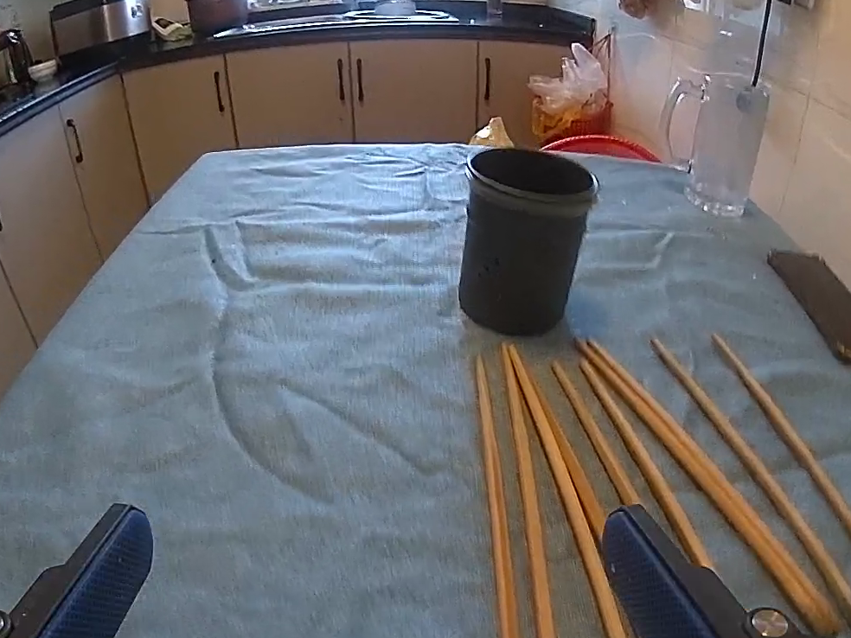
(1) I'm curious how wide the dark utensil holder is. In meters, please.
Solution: 0.071
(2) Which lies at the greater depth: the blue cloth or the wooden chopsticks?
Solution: blue cloth
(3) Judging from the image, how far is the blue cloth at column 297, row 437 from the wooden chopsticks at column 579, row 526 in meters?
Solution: 0.148
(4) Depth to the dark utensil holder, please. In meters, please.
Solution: 0.297
